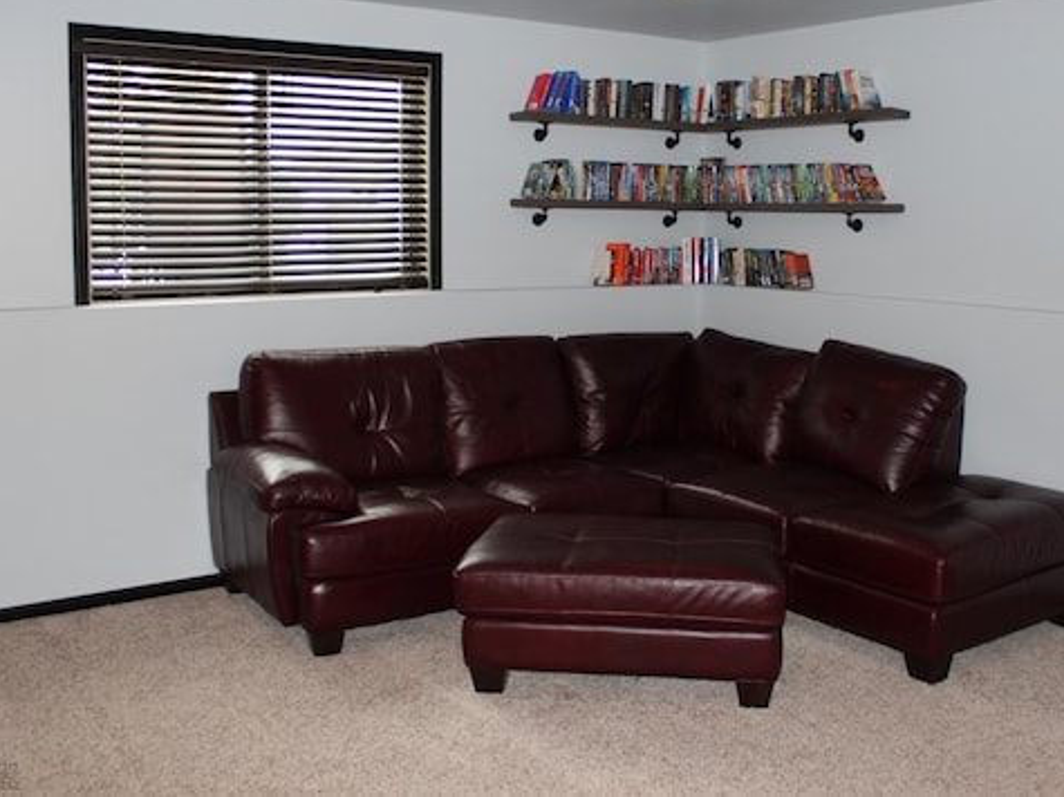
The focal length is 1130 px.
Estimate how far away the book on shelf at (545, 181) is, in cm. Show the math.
Endpoints: (523, 179), (577, 179)
Actual size ≈ 25.0 cm
Size in the image = 577 − 523 = 54 px
Depth = focal length × actual size / size in the image = 1130 × 25.0 / 54 = 523.1 cm
